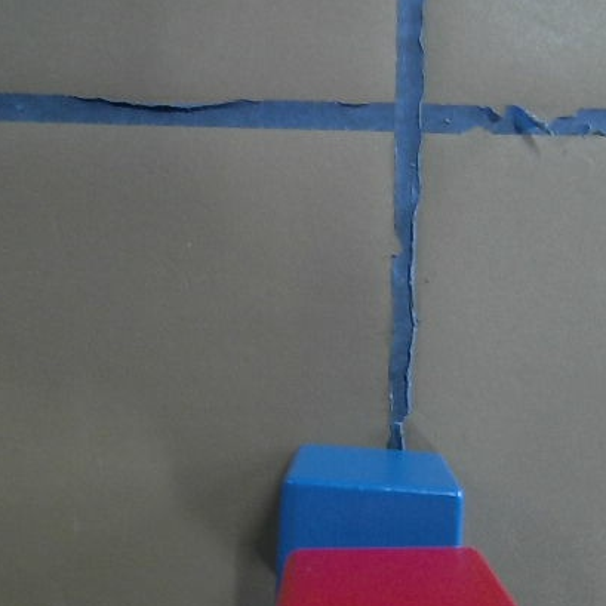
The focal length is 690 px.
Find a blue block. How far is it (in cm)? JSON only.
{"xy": [372, 495], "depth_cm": 18.4}
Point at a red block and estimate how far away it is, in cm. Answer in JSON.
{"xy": [402, 597], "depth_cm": 14.6}
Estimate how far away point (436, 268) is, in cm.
23.7
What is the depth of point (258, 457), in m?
0.235
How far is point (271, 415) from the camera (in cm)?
23.6
